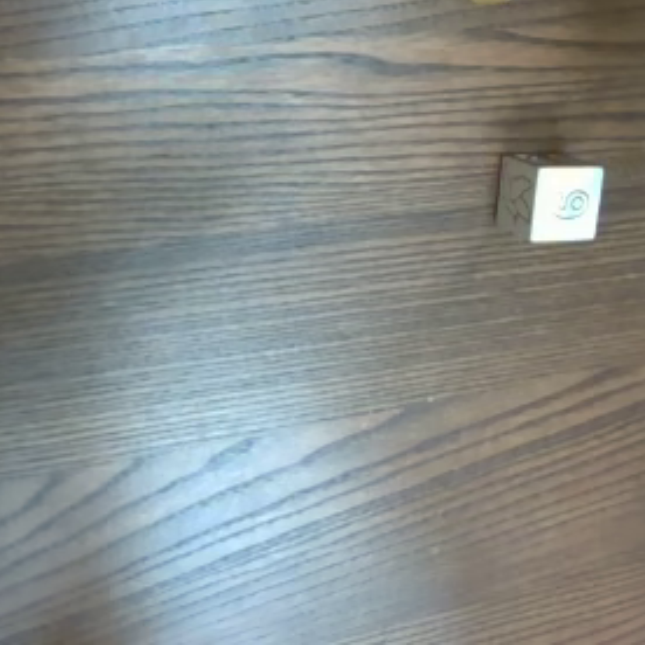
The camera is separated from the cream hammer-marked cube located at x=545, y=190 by 0.297m.
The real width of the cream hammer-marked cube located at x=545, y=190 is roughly 0.039m.
